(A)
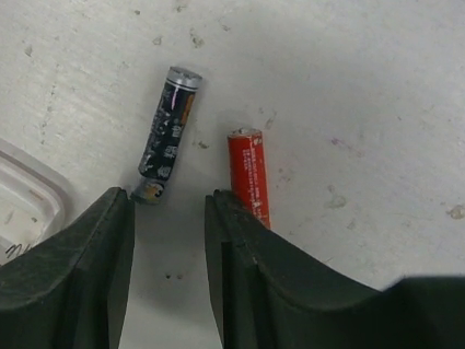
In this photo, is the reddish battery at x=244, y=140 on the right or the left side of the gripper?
right
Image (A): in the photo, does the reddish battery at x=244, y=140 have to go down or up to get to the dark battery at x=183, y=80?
up
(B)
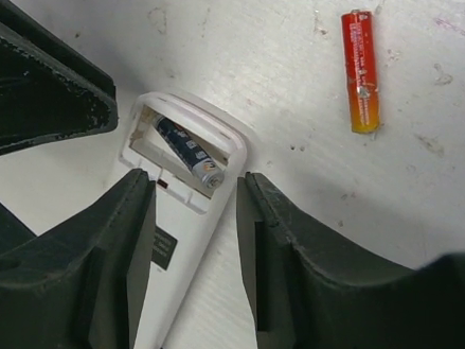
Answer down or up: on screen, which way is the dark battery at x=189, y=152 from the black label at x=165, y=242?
up
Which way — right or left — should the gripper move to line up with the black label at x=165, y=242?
left
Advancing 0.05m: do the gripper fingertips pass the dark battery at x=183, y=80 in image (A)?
yes
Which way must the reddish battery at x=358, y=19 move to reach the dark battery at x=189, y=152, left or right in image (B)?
left
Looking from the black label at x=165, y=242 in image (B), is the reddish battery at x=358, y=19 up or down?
up
